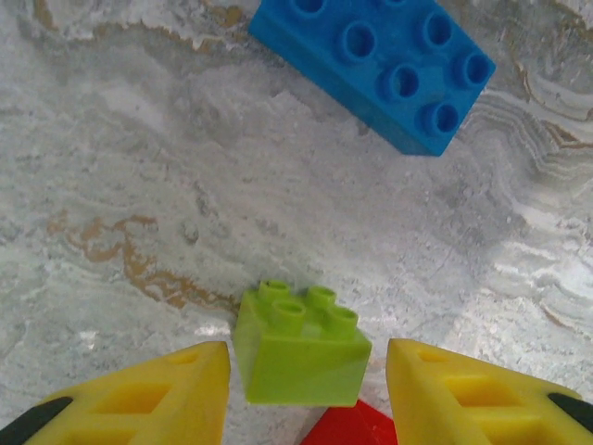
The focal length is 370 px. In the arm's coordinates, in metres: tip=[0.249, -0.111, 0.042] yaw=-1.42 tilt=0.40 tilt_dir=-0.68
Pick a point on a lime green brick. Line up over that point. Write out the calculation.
Lime green brick: at (301, 348)
Going straight down, the gripper lands at: (305, 358)
Error right in the picture: about -0.001 m
Error up in the picture: about 0.002 m
Picture right, in the arm's axes = (cos(yaw), sin(yaw)) = (cos(-1.42), sin(-1.42)) = (0.150, -0.989)
Picture up, in the arm's axes = (-sin(yaw), cos(yaw)) = (0.989, 0.150)
Move = error right * picture right + error up * picture up = -0.001 * (0.150, -0.989) + 0.002 * (0.989, 0.150) = (0.002, 0.001) m
New position = tip + move = (0.249, -0.111) + (0.002, 0.001) = (0.251, -0.110) m
Distance to move = sqrt(0.002^2 + 0.001^2) = 0.002 m
Lined up before moving (within 0.02 m)? 0.002 < 0.02, so yes
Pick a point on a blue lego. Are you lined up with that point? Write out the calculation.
Blue lego: at (396, 60)
Going straight down, the gripper lands at: (305, 358)
Error right in the picture: about 0.028 m
Error up in the picture: about 0.075 m
Picture right, in the arm's axes = (cos(yaw), sin(yaw)) = (cos(-1.42), sin(-1.42)) = (0.150, -0.989)
Picture up, in the arm's axes = (-sin(yaw), cos(yaw)) = (0.989, 0.150)
Move = error right * picture right + error up * picture up = 0.028 * (0.150, -0.989) + 0.075 * (0.989, 0.150) = (0.078, -0.016) m
New position = tip + move = (0.249, -0.111) + (0.078, -0.016) = (0.327, -0.127) m
Distance to move = sqrt(0.078^2 + (-0.016)^2) = 0.080 m
Lined up (within 0.02 m)? 0.080 >= 0.02, so no
